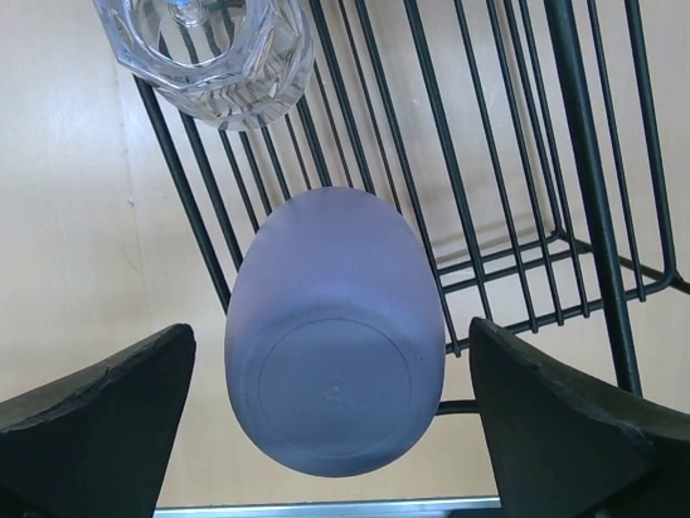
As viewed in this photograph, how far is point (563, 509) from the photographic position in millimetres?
83

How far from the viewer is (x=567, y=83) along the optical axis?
0.11 metres

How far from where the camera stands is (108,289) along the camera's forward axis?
0.37m

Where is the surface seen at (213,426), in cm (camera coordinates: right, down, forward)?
(-10.5, 13.4, 39.5)

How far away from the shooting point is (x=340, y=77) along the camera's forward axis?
13.05 inches

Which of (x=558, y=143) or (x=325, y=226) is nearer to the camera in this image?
(x=325, y=226)

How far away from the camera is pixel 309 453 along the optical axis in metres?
0.12

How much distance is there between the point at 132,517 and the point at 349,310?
6.5cm

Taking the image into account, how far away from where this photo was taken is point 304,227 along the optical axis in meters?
0.15

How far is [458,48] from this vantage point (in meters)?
0.33

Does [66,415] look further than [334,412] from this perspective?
No

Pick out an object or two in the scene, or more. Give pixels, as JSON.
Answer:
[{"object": "clear cup", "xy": [200, 38]}]

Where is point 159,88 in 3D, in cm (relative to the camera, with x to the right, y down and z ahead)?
(-5.7, -5.2, 15.3)

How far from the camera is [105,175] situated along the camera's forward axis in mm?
347

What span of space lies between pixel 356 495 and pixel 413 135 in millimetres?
295

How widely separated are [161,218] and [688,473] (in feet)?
1.15

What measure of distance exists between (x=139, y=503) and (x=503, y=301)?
314 millimetres

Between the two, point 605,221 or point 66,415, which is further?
point 605,221
